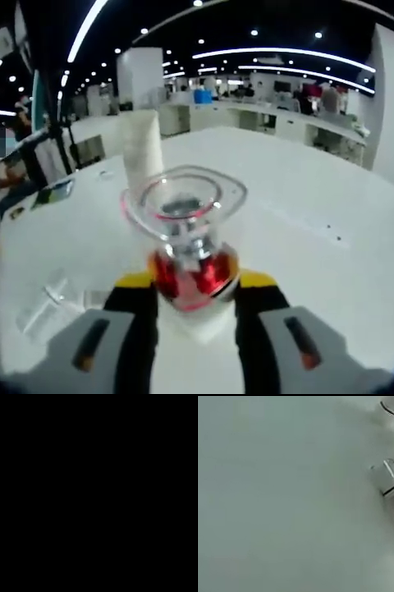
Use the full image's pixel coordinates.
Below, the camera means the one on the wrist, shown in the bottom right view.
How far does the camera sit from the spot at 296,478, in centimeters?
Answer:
About 20.6 centimeters.
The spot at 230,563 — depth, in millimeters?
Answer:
Maybe 143 millimeters.
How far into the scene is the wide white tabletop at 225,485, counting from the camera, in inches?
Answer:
I'd estimate 6.7 inches.
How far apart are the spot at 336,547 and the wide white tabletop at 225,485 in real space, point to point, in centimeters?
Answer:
It's about 11.3 centimeters.
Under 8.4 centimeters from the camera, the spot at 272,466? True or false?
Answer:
False.
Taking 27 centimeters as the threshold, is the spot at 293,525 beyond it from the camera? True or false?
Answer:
False.
